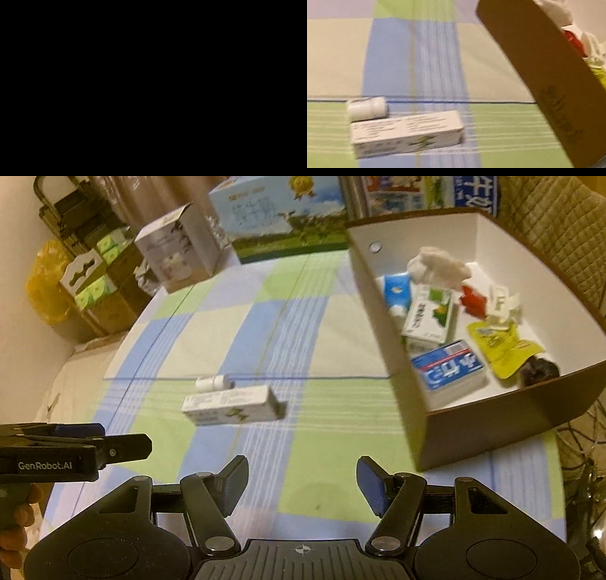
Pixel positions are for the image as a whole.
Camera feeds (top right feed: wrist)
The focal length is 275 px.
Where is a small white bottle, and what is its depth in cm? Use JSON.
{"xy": [367, 108], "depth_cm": 31.9}
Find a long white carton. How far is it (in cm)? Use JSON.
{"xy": [407, 133], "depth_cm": 29.0}
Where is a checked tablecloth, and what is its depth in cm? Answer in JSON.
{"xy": [321, 62], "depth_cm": 37.6}
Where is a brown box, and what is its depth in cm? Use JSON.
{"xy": [550, 76], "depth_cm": 33.9}
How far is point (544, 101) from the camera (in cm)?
36.3
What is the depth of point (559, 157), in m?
0.336
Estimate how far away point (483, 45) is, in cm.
43.6
